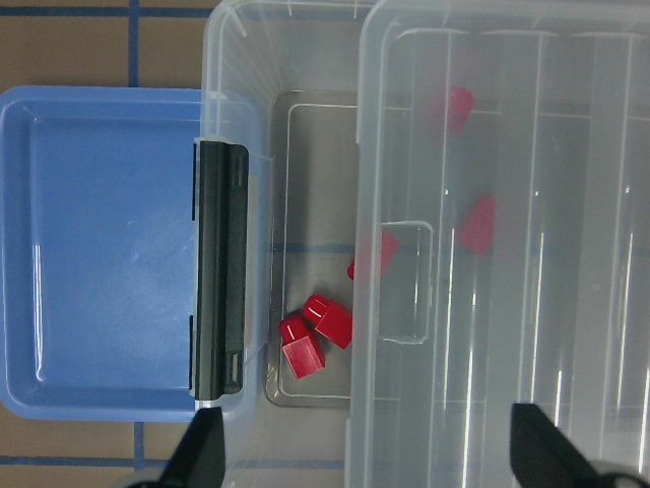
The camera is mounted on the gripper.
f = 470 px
### How far is pixel (22, 251) from where the picture was taken, in centimetres? Round it.
About 48 cm from the camera.

### How far is pixel (249, 62) from where the picture was taken, in centimetres? Round it.
Depth: 37 cm.

### Now determine: pixel (17, 177) or pixel (225, 191), which is farther from the camera?
Pixel (17, 177) lies farther out.

### What is the distance between the camera and pixel (172, 149), in centimetres? Round it.
Somewhere near 48 cm.

